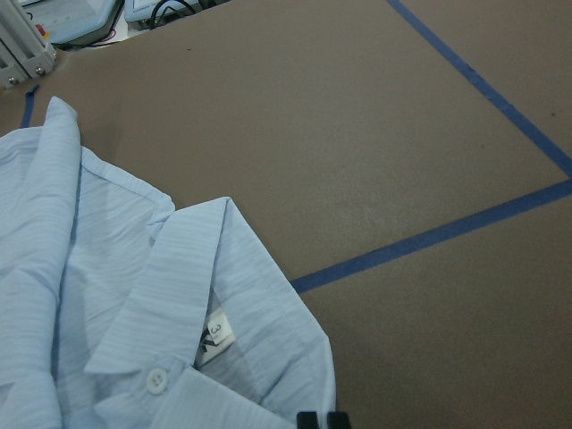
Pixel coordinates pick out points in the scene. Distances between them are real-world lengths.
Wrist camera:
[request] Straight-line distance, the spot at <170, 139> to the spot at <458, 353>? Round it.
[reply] 28 cm.
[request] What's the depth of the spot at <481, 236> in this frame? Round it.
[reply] 24 cm.
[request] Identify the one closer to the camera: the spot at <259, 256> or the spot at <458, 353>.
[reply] The spot at <458, 353>.
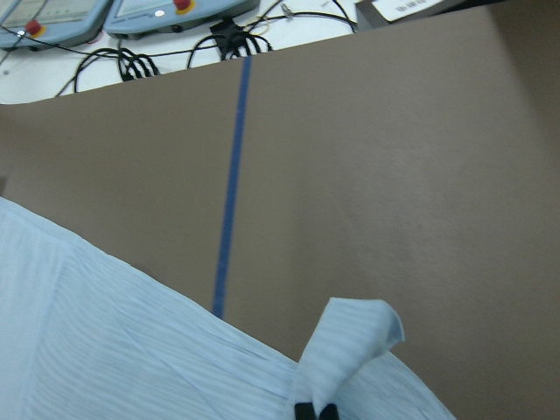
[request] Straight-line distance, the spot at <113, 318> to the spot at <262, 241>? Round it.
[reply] 14 cm.
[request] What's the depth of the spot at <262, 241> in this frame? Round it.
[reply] 33 cm.
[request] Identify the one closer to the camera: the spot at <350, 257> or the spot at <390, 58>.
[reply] The spot at <350, 257>.
